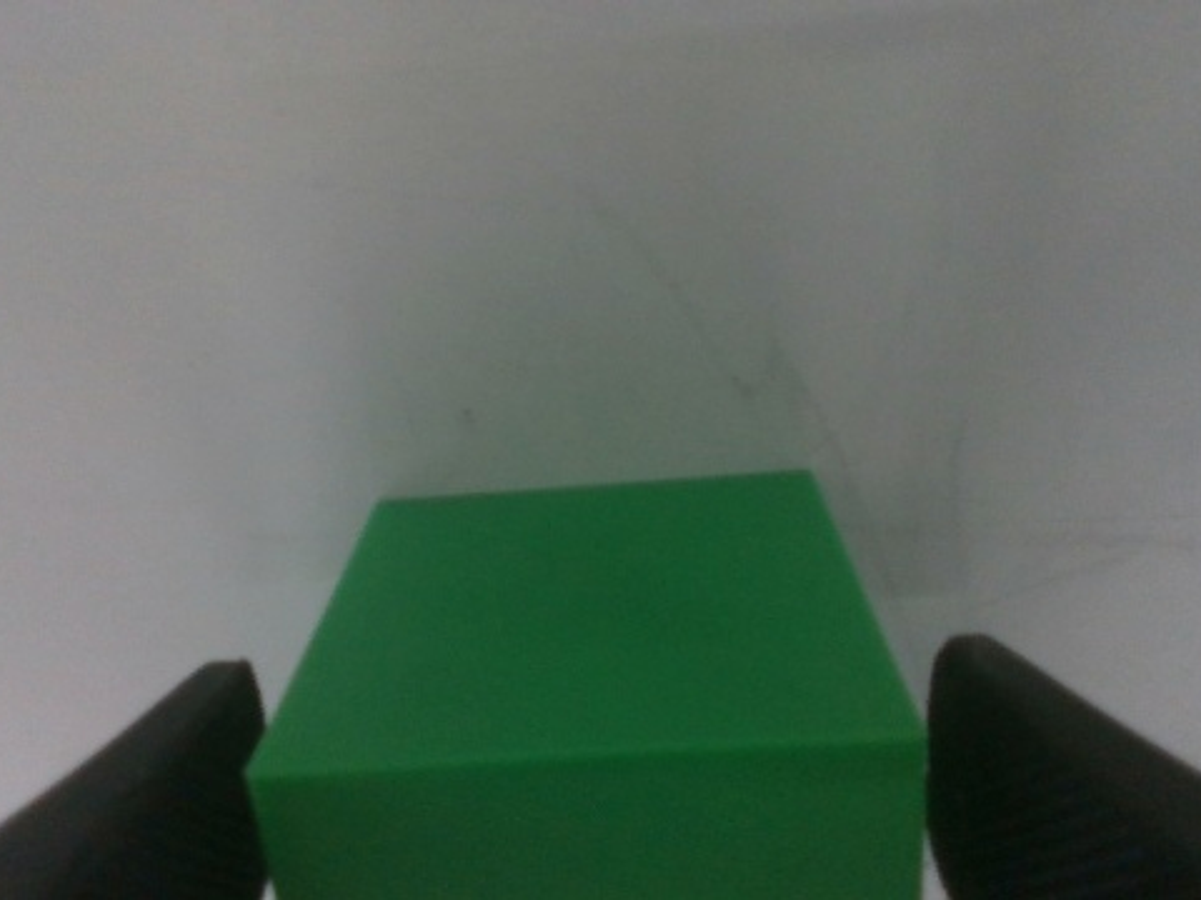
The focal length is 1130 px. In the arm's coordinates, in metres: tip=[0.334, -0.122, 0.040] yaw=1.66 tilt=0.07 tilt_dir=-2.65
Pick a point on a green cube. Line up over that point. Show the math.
Green cube: pixel (599, 676)
Going straight down, the gripper lands at: (615, 727)
Error right in the image: about -0.001 m
Error up in the image: about 0.014 m
Image right, in the arm's axes = (cos(yaw), sin(yaw)) = (cos(1.66), sin(1.66)) = (-0.089, 0.996)
Image up, in the arm's axes = (-sin(yaw), cos(yaw)) = (-0.996, -0.089)
Move = error right * image right + error up * image up = -0.001 * (-0.089, 0.996) + 0.014 * (-0.996, -0.089) = (-0.014, -0.002) m
New position = tip + move = (0.334, -0.122) + (-0.014, -0.002) = (0.320, -0.124) m
Distance to move = sqrt((-0.014)^2 + (-0.002)^2) = 0.014 m
Lined up already (within 0.02 m)? 0.014 < 0.02, so yes
